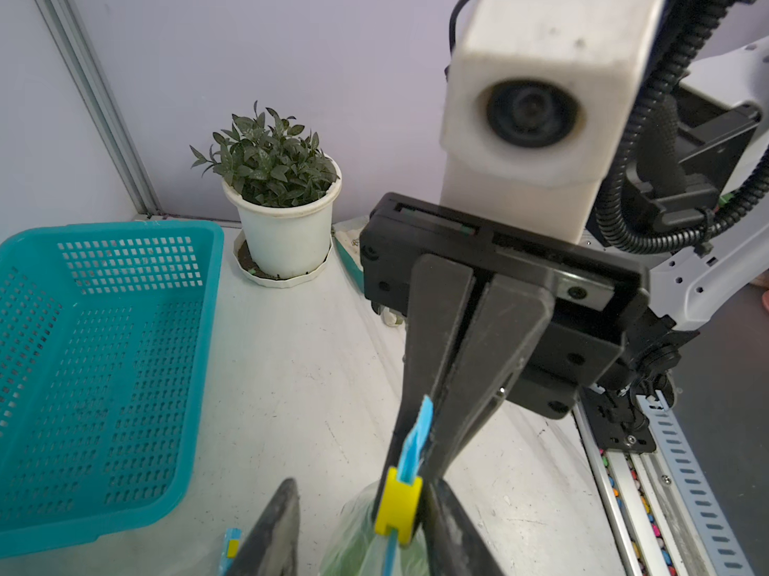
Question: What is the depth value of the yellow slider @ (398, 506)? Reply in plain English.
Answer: Somewhere near 93 mm.

